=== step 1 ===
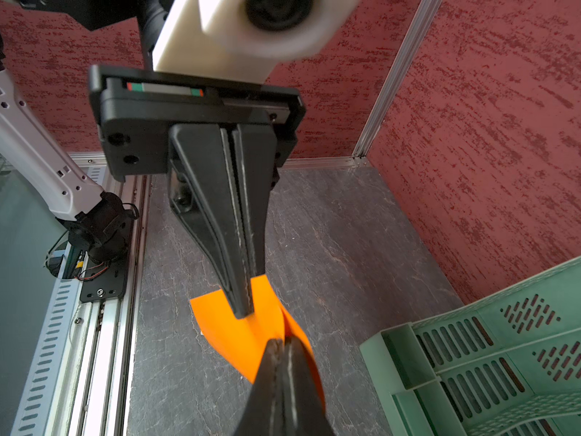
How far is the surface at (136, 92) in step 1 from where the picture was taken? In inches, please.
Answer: Roughly 3.7 in
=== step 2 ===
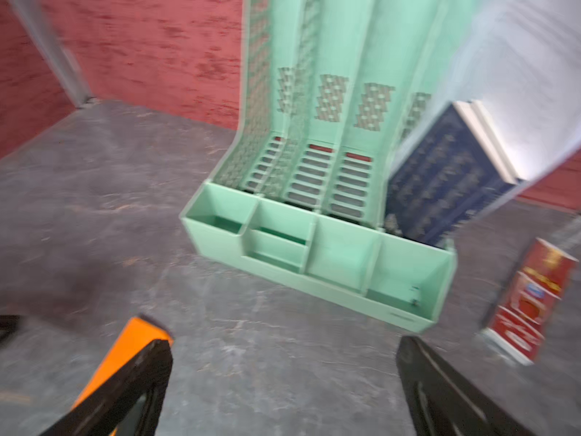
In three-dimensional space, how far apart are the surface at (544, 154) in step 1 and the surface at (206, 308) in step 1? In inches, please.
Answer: Roughly 24.3 in
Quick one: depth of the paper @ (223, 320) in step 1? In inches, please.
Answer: Roughly 5.0 in
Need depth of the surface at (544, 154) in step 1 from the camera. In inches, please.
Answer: Roughly 17.9 in
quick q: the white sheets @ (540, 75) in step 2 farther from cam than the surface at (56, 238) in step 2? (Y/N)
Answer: N
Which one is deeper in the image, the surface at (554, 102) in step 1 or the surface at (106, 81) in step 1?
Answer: The surface at (554, 102) in step 1
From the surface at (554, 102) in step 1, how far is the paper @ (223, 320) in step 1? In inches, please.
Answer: Roughly 24.5 in
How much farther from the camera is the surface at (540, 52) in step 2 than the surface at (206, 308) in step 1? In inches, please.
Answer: 3.7 in
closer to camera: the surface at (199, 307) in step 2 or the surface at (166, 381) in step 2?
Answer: The surface at (166, 381) in step 2
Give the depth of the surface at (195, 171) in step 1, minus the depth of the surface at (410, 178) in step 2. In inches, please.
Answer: -10.0 in
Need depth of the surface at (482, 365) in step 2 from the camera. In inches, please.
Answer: Roughly 12.1 in
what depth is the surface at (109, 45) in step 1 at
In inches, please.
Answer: Roughly 19.4 in
